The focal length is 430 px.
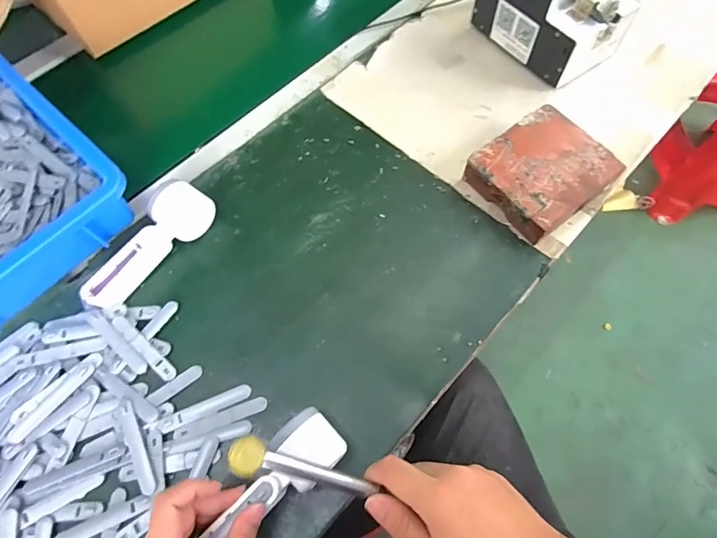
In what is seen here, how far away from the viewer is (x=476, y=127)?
1.971ft

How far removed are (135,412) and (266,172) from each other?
1.078 feet

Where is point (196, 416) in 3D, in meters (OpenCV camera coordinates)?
(-0.171, 0.155, 0.455)

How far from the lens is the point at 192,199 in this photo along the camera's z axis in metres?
0.52

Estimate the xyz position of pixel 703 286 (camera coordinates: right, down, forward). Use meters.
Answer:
(0.990, 0.051, 1.238)

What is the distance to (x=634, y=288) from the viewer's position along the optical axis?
125.6cm

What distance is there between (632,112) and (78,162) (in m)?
0.74

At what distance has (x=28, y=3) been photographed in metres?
0.76

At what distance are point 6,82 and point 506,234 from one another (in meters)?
0.69

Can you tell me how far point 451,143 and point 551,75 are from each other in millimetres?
173

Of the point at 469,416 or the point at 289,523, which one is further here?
the point at 469,416

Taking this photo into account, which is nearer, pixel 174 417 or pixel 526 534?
pixel 526 534

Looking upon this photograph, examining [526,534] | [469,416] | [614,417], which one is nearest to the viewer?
[526,534]

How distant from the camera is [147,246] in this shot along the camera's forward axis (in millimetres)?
506

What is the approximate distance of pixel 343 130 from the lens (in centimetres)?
60.6

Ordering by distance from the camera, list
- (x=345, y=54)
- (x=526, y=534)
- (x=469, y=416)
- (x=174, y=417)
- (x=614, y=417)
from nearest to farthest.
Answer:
1. (x=526, y=534)
2. (x=174, y=417)
3. (x=469, y=416)
4. (x=345, y=54)
5. (x=614, y=417)

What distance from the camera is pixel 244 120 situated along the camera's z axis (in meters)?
0.62

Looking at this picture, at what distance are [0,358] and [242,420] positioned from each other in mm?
283

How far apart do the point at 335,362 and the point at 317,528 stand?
15.8 centimetres

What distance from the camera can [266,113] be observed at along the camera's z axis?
62.4cm

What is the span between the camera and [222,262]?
53.5cm

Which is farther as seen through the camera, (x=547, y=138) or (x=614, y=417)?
(x=614, y=417)

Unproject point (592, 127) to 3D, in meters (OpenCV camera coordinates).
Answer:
(0.325, -0.197, 0.599)
